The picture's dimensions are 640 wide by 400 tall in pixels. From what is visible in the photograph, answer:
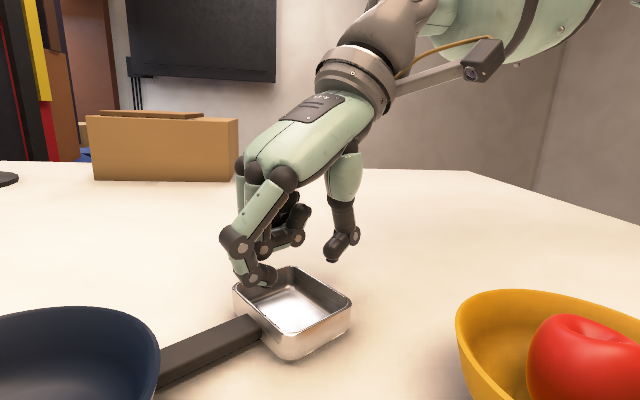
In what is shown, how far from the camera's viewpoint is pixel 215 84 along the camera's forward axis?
120.41 inches

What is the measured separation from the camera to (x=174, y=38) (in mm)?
2763

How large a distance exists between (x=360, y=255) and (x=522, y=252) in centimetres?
19.5

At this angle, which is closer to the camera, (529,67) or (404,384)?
(404,384)

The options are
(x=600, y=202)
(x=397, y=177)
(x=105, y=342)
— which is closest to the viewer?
(x=105, y=342)

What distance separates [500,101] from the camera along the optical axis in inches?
138.28

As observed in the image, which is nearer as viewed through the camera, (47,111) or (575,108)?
(47,111)

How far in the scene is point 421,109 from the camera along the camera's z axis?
3.411 metres

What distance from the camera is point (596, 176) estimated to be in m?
3.113

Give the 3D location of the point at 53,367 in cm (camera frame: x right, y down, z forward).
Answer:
(-13.3, 8.4, 16.0)

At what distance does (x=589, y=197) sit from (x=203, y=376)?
4059mm

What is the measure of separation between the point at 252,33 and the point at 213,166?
2.642 meters

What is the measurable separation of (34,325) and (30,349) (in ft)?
0.038

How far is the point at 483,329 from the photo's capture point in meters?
0.193

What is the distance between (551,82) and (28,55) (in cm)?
444.0

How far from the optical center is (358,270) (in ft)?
1.030

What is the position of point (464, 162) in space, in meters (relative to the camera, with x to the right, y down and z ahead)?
(1.642, -0.426, 3.649)

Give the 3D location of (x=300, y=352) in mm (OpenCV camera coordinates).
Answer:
(-12, 92, 194)

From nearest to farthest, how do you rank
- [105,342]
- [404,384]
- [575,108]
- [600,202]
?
[105,342]
[404,384]
[600,202]
[575,108]

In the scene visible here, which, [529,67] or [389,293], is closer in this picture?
[389,293]

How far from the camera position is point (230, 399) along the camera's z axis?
0.555ft

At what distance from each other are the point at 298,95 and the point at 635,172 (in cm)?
308.0

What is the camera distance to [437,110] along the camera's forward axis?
343.9cm
